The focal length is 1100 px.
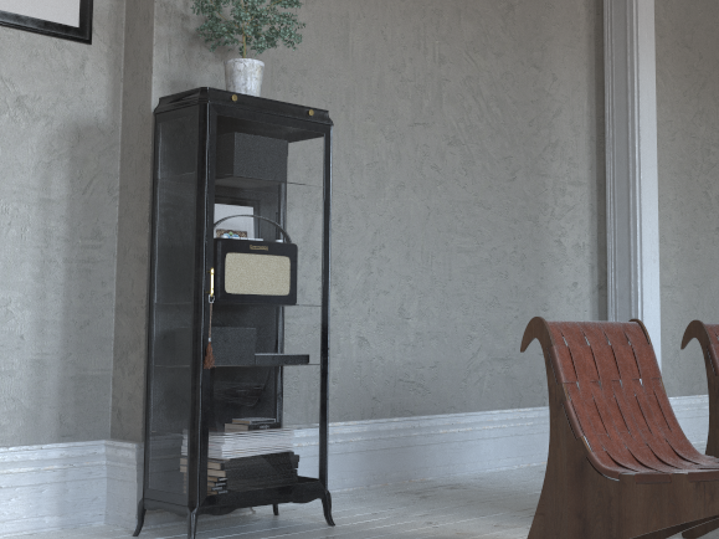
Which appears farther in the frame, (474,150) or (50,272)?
(474,150)

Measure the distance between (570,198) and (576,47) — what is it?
86 centimetres

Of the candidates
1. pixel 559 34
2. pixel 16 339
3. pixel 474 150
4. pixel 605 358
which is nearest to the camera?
pixel 605 358

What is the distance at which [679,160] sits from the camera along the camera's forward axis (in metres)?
6.78

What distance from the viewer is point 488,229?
18.0 ft

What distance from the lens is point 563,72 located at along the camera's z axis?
597cm

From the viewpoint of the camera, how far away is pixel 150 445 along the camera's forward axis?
3703 millimetres

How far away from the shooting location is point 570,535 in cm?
291

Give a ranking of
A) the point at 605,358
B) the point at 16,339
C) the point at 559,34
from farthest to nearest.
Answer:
the point at 559,34, the point at 16,339, the point at 605,358

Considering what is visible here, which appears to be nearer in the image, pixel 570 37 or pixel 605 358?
pixel 605 358

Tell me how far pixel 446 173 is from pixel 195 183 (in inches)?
76.7

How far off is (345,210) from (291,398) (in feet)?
4.14

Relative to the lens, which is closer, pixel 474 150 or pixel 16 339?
pixel 16 339

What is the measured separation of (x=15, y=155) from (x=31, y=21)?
1.56 ft

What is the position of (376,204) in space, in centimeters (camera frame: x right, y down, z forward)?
(8, -29, 496)

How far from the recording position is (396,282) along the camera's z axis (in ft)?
16.5

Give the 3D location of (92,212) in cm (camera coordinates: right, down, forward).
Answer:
(-95, -20, 399)

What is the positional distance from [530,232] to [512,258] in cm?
21

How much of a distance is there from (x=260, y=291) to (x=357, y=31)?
169 cm

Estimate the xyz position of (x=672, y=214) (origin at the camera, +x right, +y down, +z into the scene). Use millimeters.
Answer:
(1932, -340, 6691)

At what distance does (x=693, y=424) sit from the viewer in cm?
672

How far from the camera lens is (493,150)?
5531 mm

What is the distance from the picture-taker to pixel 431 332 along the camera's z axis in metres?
5.17
